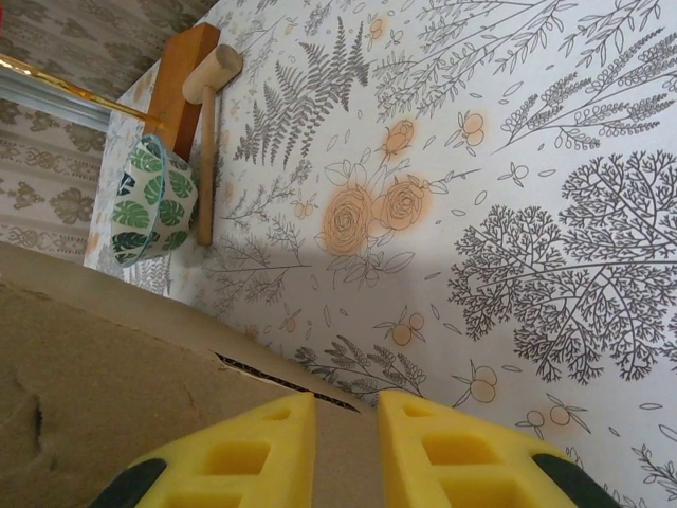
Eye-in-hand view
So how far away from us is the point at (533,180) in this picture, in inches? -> approx. 6.7 inches
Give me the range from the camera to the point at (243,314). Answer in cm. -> approx. 31.3 centimetres
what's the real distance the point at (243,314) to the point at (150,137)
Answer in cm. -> approx. 18.6 centimetres
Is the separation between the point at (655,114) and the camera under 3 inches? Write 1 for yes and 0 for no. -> 0
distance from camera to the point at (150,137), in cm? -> approx. 36.5 centimetres
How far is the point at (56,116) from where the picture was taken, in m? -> approx. 0.739 metres
